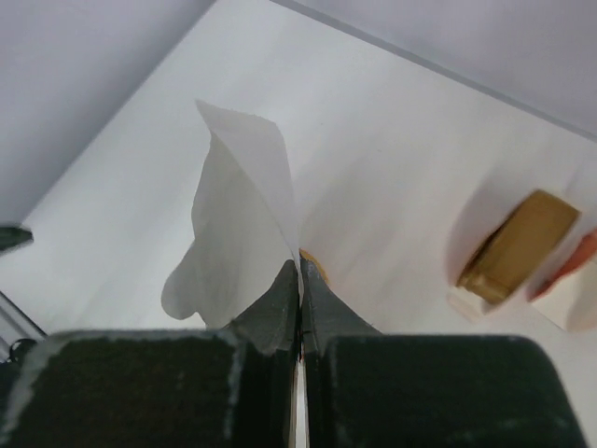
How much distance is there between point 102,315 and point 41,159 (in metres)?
0.314

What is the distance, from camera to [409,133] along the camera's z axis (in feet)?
1.906

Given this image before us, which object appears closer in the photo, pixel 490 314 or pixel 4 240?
pixel 4 240

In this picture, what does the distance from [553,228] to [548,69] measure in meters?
0.255

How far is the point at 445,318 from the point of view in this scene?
491 millimetres

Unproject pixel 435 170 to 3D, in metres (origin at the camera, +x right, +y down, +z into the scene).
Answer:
(0.203, -0.085, 0.557)

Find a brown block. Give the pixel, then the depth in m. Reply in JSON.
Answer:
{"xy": [518, 243], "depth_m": 0.414}

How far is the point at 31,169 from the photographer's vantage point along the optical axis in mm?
639

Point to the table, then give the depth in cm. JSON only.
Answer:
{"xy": [392, 140], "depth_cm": 58.1}

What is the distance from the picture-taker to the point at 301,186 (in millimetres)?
577

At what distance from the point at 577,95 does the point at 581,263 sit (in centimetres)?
26.0

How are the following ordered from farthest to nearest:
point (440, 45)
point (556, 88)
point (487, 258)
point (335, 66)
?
point (335, 66) > point (440, 45) > point (556, 88) > point (487, 258)

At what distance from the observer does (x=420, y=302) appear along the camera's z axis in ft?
1.644

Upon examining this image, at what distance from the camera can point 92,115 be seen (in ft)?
2.219

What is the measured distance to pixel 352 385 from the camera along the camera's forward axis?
0.031 meters

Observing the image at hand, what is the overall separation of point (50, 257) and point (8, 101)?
24.8cm

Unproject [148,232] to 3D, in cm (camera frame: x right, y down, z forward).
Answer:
(-24.7, 1.1, 58.4)

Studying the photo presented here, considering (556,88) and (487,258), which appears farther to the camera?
(556,88)

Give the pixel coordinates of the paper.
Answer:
(238, 215)

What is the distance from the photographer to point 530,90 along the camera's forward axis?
0.552 metres
